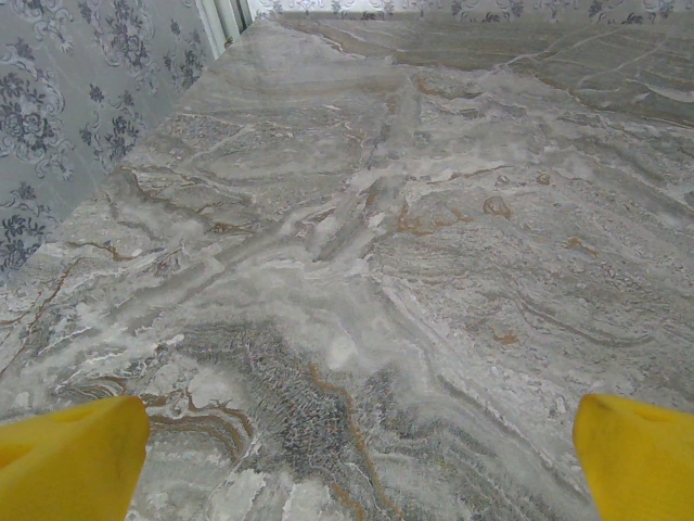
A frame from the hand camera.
1. Depth estimate for the spot at pixel (329, 368), please. In inches, please. Digits only.
6.6
2. Compare the depth of the spot at pixel (40, 439) and the spot at pixel (466, 107). Which is farther?
spot at pixel (466, 107)
3. Work out how far the spot at pixel (117, 225) is from the camera's viewpoint. In inches, please. Digits only.
9.2
4. what is distance of the spot at pixel (432, 376) to the camera
In inches, please. Digits only.
6.4
5. Please give distance of the spot at pixel (432, 376) from the spot at pixel (329, 368). In inches, please. Digits only.
1.6
6. what's the real distance the spot at pixel (117, 225) to the spot at pixel (466, 107)
In inches, please. Digits only.
8.8
